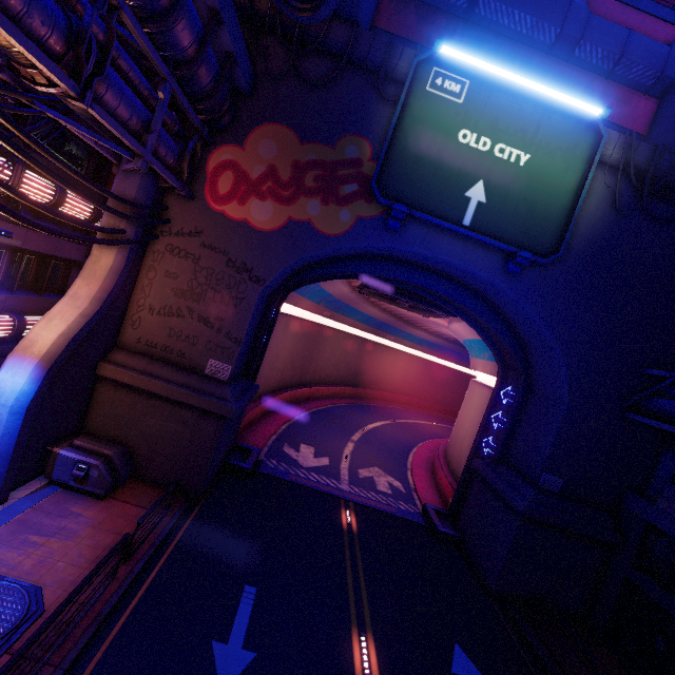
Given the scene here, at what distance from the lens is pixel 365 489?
754 inches

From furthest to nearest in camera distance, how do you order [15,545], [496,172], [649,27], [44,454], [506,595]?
[649,27] > [506,595] > [496,172] > [44,454] > [15,545]

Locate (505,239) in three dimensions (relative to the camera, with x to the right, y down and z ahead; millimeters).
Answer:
(6351, -3683, 12742)

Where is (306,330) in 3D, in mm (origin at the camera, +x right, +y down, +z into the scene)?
(-2741, -604, 29734)

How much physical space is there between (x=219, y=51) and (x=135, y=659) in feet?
54.6

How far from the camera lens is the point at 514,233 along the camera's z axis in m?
12.7

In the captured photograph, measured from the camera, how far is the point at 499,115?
12484mm

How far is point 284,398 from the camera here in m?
28.7

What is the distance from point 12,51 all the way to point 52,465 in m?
11.1

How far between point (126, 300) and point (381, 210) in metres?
10.3

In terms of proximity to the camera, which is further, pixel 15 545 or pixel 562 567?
pixel 562 567

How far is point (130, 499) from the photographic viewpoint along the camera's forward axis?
38.5 ft

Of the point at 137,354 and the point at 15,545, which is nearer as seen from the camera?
the point at 15,545

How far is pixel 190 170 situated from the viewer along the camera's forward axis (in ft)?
40.1

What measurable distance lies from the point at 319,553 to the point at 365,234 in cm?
1226

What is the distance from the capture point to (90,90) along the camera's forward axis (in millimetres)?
6957

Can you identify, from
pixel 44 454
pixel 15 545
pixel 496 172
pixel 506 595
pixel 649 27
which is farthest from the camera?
pixel 649 27

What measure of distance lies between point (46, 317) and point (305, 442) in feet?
53.6

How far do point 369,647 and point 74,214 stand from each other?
1734 cm

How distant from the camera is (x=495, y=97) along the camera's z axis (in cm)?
1244

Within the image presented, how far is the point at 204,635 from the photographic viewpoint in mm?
8344

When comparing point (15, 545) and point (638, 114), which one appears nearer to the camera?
point (15, 545)

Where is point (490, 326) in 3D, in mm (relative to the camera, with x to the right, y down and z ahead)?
(7353, -531, 16172)
